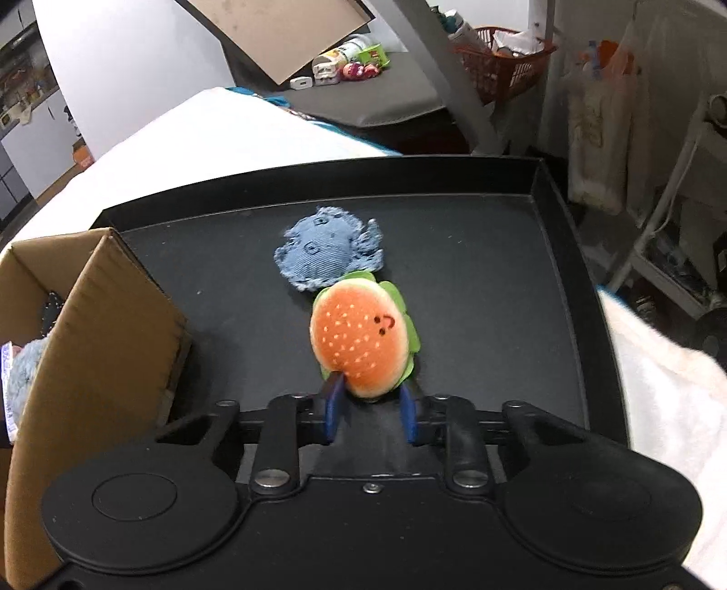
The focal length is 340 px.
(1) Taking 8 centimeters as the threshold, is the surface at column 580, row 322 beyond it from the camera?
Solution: yes
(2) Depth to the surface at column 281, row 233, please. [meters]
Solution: 0.230 meters
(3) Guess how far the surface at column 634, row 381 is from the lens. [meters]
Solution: 0.133 meters
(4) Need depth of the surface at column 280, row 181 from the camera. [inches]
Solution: 9.2 inches
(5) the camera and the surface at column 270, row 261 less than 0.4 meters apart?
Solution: yes
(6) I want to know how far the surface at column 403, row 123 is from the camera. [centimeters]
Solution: 39.4 centimeters
